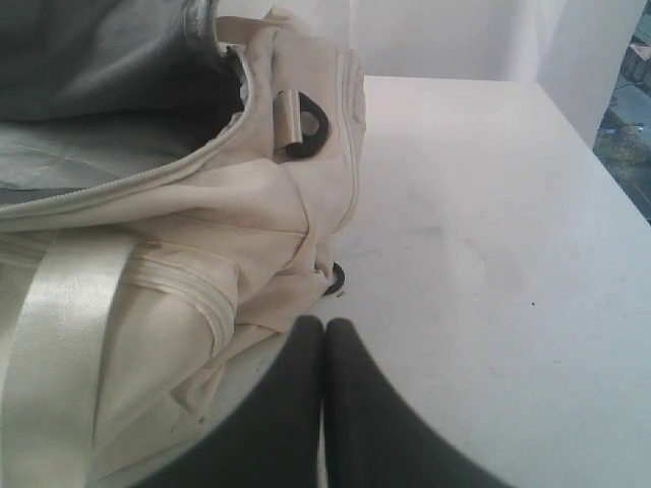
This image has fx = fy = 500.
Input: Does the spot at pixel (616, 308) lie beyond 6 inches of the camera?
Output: Yep
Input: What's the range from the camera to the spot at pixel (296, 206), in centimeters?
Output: About 23.5 centimeters
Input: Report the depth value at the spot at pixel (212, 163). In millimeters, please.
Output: About 242 millimeters
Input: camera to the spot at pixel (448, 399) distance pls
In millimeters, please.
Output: About 289 millimeters
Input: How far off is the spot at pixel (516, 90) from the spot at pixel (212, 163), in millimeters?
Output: About 561 millimeters
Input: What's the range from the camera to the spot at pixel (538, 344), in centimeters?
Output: About 32.4 centimeters
